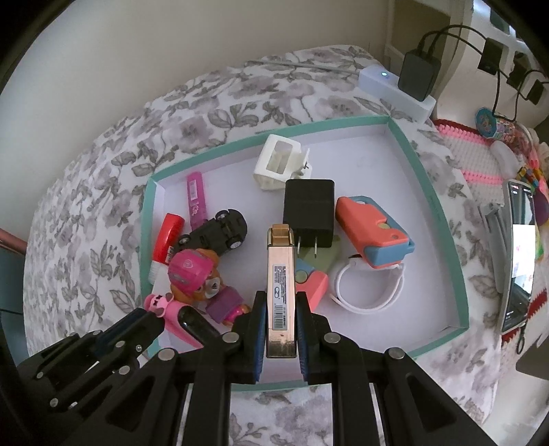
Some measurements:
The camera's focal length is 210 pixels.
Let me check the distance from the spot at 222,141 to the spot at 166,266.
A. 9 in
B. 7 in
B.

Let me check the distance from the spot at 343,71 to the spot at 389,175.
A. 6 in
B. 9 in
B.

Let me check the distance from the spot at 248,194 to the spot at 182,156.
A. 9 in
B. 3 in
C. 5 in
C.

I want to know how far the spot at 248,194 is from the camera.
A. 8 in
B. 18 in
A.

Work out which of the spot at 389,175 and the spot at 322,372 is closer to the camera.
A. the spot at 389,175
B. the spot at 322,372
B.

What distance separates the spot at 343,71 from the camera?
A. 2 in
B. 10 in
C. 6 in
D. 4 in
B.

